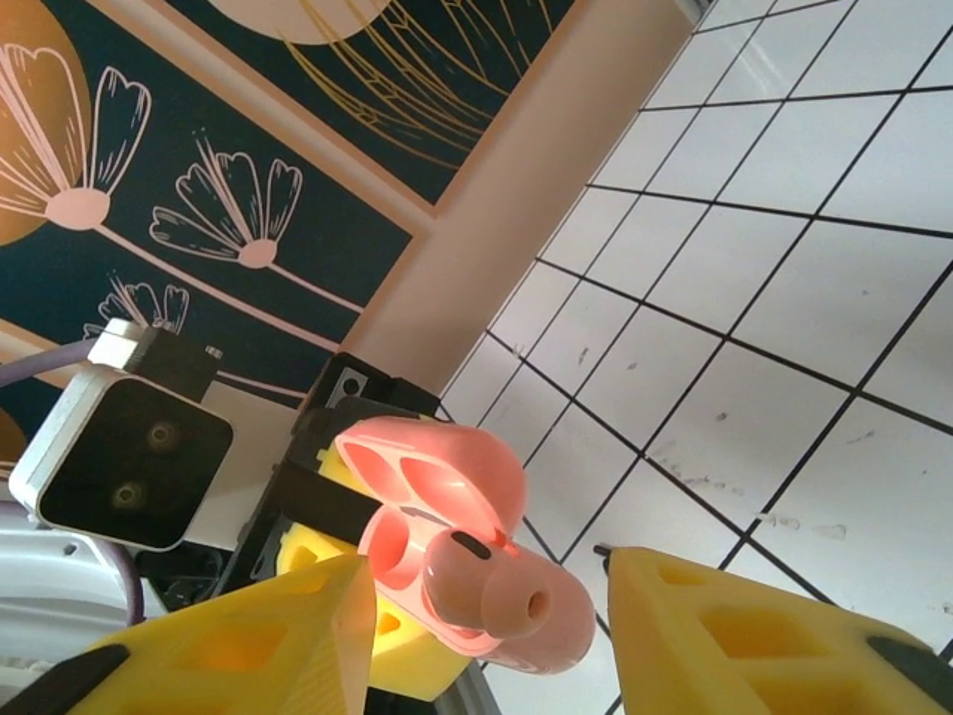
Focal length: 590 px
- If a ripple spread out evenly in all directions from the camera, which object would it pass first, the white tile near column 852, row 282 or the pink earbud near column 487, row 589?
a) the white tile b) the pink earbud
- b)
- For an arm entering from the right edge of the camera's view, which of the pink earbud near column 487, row 589 or the white tile near column 852, row 282 is first in line?
a) the white tile b) the pink earbud
- a)
- If a level laser beam moves downward across the image from its top, which of the pink earbud near column 487, row 589 or the white tile near column 852, row 282 does it cross first?
a) the white tile b) the pink earbud
- a)
- A mislabeled point sits on the white tile near column 852, row 282 although it was supposed to mark the pink earbud near column 487, row 589. Is the mistake an offset to the left or right?
a) left b) right
- b)
